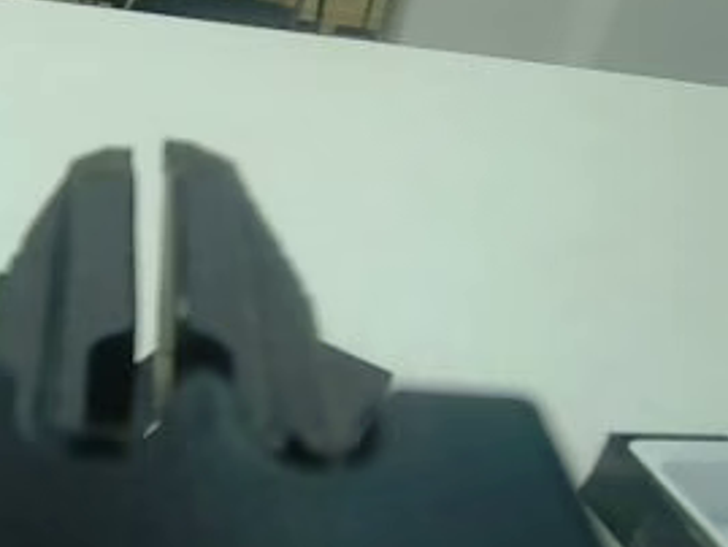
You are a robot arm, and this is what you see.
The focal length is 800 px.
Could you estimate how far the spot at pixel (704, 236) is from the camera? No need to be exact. 0.46m
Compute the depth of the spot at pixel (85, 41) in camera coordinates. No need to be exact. 0.54m
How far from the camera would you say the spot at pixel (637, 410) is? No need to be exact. 0.29m
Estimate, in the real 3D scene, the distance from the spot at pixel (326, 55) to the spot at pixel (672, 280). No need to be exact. 0.34m
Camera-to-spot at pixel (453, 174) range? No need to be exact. 0.46m
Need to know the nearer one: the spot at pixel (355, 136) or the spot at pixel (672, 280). the spot at pixel (672, 280)
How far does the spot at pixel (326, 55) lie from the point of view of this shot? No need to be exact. 0.64m
